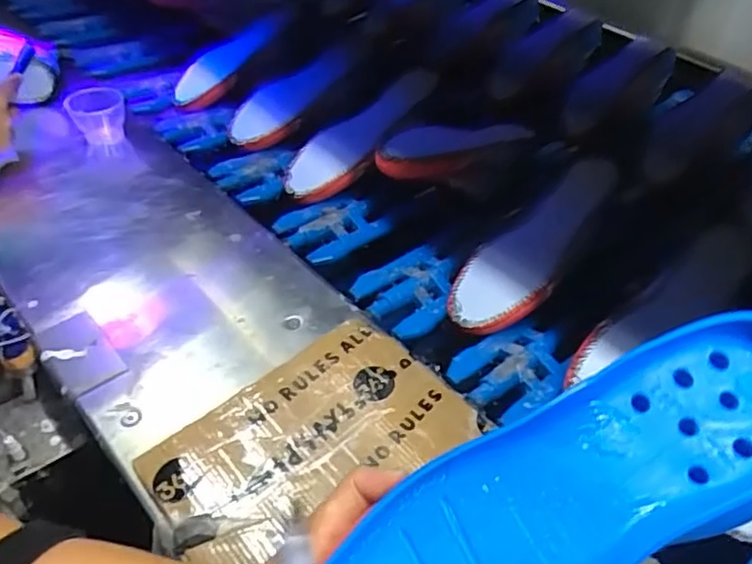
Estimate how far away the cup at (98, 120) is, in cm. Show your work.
Edges: (62, 107), (125, 108)
Actual size ≈ 7.7 cm
Size in pixels = √((125 − 62)² + (108 − 107)²) = 63 px
Focal length ≈ 620 px
Depth = focal length × actual size / size in pixels = 620 × 7.7 / 63 = 75.8 cm
